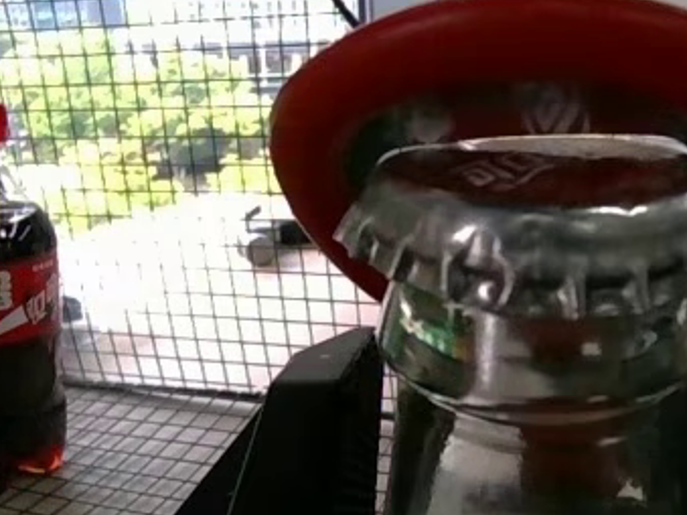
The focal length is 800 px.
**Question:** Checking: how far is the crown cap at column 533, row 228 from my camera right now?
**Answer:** about 0.066 m

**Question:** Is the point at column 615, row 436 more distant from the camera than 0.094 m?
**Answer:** no

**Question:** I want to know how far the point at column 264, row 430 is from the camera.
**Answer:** about 0.075 m

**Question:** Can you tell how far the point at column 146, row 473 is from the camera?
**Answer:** about 0.351 m

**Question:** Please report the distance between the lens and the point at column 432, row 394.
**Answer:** about 0.077 m

